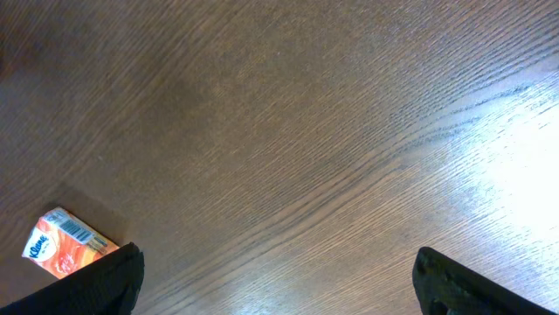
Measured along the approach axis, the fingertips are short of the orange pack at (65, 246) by 0.135 m.
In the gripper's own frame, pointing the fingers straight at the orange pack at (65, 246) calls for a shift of 0.203 m left and 0.118 m down.
